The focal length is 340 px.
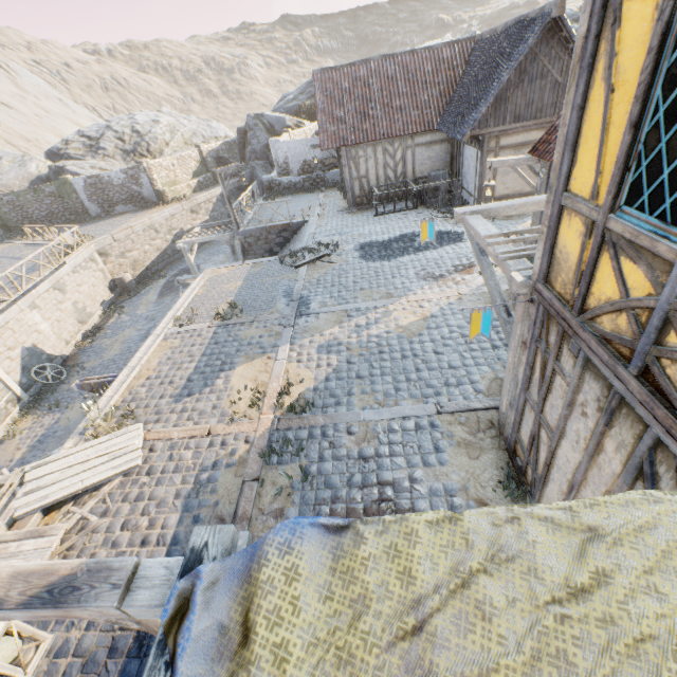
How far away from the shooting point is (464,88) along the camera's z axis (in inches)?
557

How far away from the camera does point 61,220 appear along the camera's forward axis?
27.4 meters

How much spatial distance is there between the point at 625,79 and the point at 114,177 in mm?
32575

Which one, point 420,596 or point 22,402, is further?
point 22,402

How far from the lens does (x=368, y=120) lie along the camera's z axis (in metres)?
15.9

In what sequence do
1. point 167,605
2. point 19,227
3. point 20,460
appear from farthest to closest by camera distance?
point 19,227
point 20,460
point 167,605

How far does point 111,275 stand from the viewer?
22.0 metres

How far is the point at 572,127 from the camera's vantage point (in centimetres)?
283

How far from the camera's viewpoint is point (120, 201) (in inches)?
1071

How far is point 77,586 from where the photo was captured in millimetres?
2029

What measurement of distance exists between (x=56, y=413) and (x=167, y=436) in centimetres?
1011

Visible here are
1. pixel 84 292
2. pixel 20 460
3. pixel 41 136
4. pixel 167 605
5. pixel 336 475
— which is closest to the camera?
pixel 167 605

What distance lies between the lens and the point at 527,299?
4160 mm

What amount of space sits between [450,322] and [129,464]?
7616 mm

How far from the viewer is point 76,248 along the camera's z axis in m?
20.1

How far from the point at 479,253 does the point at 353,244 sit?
8.33 meters

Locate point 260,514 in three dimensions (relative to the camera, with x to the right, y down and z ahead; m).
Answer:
(-1.22, 2.77, 5.32)

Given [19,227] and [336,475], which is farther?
[19,227]

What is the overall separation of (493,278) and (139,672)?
282 inches

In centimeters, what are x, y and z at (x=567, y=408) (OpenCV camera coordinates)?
(239, 73, 353)

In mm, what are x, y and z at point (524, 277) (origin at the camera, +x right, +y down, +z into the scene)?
(2245, -736, 4094)

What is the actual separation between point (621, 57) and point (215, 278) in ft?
42.6

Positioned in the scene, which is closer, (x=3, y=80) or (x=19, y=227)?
(x=19, y=227)
